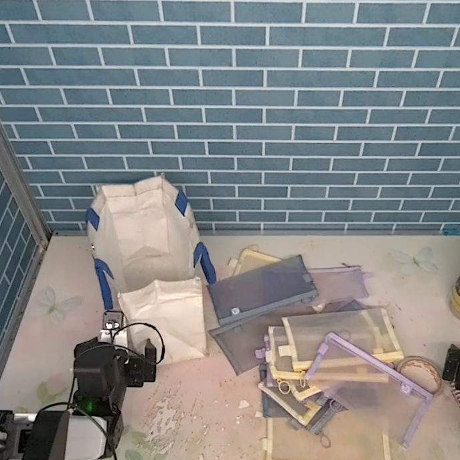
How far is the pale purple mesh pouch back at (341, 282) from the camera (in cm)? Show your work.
Edges: (312, 285), (370, 279)
Physical span ≈ 13.2 cm
Span in pixels = √((370 - 312)² + (285 - 279)²) = 58 px
Focal length ≈ 490 px
Distance = focal length · physical span / span in pixels = 490 · 13.2 / 58 = 111.5 cm
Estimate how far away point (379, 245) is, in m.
1.23
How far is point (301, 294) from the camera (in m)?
1.08
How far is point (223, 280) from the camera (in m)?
1.15
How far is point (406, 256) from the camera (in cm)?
119.8
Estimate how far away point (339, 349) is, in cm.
95.2
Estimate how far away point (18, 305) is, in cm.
115.9
